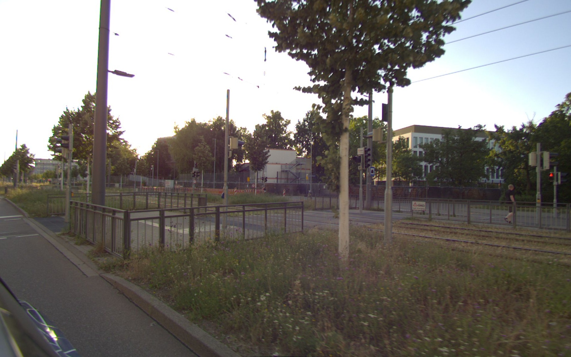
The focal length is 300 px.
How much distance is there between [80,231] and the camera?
8.17 m

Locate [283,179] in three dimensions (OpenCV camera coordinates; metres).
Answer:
(0.44, 0.35, 58.58)

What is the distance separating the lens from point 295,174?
5925cm

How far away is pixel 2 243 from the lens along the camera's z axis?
7.24 meters

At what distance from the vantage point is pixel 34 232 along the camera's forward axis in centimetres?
876

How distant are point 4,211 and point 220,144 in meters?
51.4

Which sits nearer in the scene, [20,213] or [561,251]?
[561,251]

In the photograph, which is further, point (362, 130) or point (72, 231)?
point (362, 130)

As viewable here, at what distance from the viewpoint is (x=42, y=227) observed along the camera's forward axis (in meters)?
9.76

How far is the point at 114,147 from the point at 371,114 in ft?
52.4

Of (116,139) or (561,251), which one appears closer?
(561,251)

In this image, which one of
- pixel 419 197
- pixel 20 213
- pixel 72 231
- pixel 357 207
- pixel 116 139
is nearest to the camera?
pixel 72 231

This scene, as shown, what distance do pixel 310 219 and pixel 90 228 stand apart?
8.18 m

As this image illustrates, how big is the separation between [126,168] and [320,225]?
53565 mm

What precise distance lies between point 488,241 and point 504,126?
3341 cm

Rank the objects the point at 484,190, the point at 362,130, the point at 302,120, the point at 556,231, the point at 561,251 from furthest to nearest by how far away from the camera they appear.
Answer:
the point at 362,130 → the point at 302,120 → the point at 484,190 → the point at 556,231 → the point at 561,251

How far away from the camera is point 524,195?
32.1 metres

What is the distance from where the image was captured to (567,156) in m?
25.2

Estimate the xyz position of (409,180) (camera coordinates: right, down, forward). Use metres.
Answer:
(21.33, 0.43, 49.41)

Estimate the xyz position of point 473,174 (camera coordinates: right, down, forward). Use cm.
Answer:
(3107, -41, 4797)

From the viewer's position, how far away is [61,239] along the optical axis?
7.61 meters

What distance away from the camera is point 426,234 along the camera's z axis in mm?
9144

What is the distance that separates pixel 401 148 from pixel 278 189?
35.8 metres
